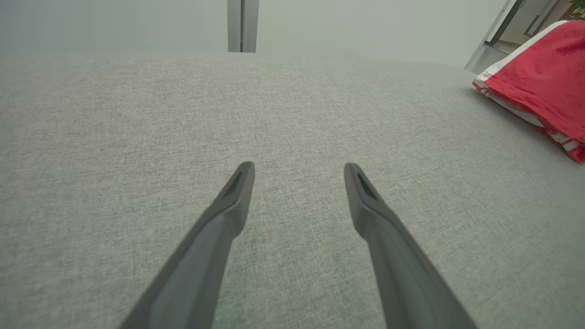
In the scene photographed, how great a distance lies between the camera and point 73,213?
0.111 m

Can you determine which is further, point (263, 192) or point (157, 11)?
point (157, 11)

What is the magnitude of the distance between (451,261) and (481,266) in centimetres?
2.3

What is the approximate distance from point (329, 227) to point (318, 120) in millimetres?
107

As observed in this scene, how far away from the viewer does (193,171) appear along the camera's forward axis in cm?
14.3

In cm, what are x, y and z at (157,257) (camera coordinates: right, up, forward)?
(-6.5, -4.9, 10.5)

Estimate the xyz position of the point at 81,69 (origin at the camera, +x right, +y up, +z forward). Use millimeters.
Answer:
(-214, 89, 213)

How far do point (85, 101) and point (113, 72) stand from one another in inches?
2.31

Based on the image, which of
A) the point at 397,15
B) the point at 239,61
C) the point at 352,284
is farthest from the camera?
the point at 397,15

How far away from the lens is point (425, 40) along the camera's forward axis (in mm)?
807

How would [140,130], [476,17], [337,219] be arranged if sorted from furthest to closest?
[476,17], [140,130], [337,219]

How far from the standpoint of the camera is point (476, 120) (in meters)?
0.279

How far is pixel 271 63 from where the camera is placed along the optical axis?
293 mm

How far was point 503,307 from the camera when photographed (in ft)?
0.403

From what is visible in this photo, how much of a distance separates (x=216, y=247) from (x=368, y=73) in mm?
329

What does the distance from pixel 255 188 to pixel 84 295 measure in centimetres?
9.3

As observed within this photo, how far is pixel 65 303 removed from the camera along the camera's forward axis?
3.38 inches

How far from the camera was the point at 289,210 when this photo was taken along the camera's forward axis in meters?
0.135

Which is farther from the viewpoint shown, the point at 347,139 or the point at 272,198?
the point at 347,139

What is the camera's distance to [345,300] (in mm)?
108

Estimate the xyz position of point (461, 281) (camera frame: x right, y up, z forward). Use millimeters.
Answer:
(100, -74, 127)

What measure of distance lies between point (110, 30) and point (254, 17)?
33.2cm

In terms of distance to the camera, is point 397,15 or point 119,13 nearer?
point 119,13
